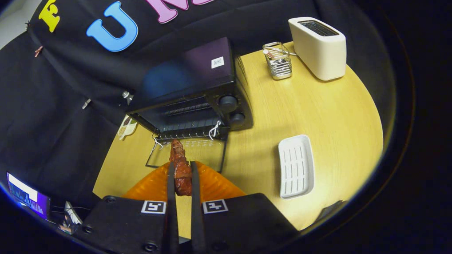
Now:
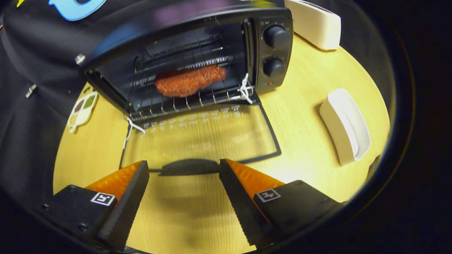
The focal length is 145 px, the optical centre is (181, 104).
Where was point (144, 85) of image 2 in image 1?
[166, 117]
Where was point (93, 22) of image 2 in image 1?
[132, 53]
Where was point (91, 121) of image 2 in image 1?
[135, 133]
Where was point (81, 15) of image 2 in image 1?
[121, 48]
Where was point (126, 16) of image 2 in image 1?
[158, 50]
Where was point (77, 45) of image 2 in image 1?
[123, 72]
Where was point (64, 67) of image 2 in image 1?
[114, 88]
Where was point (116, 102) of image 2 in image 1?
[149, 128]
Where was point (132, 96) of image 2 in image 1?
[159, 124]
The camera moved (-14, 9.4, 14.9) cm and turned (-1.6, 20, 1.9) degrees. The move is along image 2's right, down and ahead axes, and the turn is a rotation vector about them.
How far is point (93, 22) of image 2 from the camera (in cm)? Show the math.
Same point in image 1: (132, 53)
Lens distortion: too large to triangulate
Depth by eye: about 47.7 cm
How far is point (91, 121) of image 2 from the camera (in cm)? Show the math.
Same point in image 1: (135, 133)
Lens distortion: too large to triangulate
Depth by eye: about 41.7 cm
